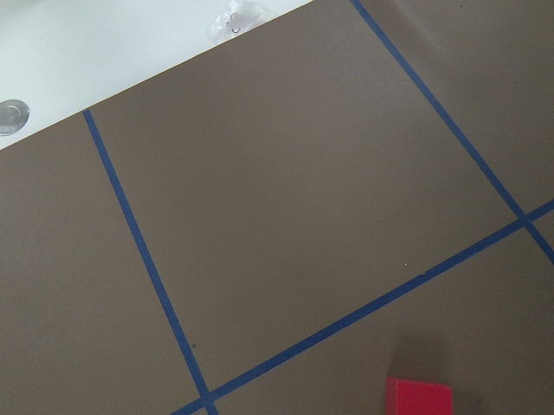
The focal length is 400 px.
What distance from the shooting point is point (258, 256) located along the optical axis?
0.47 metres

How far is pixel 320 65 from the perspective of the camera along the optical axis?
1.773 feet

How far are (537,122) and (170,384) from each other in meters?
0.53

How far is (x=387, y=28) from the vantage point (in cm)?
55.0

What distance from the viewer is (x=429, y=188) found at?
1.565 ft

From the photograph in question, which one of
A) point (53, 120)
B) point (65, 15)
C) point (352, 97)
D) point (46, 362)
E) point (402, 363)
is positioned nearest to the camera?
point (402, 363)

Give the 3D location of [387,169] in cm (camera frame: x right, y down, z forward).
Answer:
(13.4, -4.9, 48.9)

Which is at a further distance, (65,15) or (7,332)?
(65,15)

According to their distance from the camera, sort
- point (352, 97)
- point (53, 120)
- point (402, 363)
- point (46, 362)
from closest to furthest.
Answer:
point (402, 363) → point (46, 362) → point (352, 97) → point (53, 120)

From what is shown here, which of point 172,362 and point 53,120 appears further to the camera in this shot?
point 53,120

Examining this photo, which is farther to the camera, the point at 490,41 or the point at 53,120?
the point at 53,120

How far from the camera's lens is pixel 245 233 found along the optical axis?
47.8cm

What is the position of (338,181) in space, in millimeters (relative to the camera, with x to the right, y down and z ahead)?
(75, -33, 488)

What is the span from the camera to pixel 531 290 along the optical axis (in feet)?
1.42

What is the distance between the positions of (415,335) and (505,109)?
303 mm

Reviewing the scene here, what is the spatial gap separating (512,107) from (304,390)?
1.381 feet

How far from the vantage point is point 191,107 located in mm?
536

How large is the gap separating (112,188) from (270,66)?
0.26 meters

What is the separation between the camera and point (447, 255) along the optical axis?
1.484ft

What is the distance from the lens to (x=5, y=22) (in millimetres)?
726

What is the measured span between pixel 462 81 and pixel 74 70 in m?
0.61

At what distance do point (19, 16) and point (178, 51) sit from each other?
32.0cm

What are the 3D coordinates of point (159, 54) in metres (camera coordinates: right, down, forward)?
(-0.198, -0.262, 0.678)
